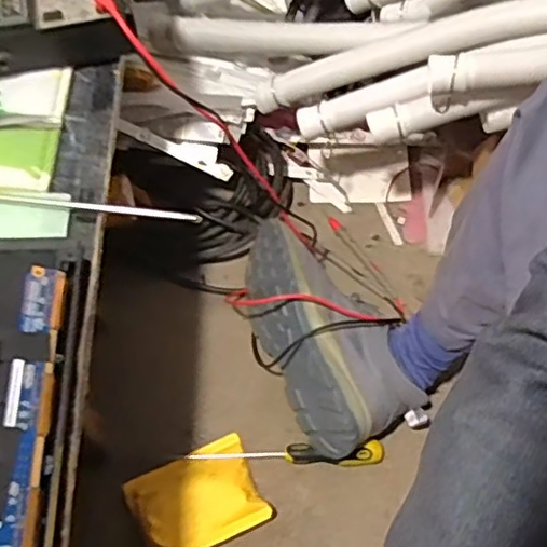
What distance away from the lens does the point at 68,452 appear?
16.47 inches

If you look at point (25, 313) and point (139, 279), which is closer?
point (25, 313)

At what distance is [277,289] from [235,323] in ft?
0.31

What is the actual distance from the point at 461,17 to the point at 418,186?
0.24m

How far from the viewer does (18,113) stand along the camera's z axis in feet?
1.75

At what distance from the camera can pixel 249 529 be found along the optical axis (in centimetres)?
64.2

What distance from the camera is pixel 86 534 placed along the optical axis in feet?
2.14

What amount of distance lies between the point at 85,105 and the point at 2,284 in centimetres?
18.8

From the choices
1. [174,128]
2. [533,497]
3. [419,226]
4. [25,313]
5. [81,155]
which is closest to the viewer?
[533,497]

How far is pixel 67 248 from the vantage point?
1.528ft

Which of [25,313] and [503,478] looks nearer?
[503,478]

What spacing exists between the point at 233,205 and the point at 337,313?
0.21m

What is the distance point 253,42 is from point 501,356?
1.737 feet

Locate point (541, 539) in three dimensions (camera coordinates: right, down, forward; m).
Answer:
(0.124, 0.124, 0.304)

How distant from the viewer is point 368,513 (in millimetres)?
663

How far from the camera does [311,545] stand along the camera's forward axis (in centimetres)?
65.4

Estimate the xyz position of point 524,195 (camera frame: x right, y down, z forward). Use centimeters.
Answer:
(18.9, -5.8, 51.0)

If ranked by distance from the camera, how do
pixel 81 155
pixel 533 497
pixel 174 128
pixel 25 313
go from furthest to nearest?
pixel 174 128 → pixel 81 155 → pixel 25 313 → pixel 533 497

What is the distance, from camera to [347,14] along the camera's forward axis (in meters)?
0.77

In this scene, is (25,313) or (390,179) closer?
(25,313)

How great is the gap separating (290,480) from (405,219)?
339 millimetres

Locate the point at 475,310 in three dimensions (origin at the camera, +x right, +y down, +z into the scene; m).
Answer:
(0.181, 0.033, 0.601)

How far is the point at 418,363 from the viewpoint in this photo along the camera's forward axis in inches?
25.84
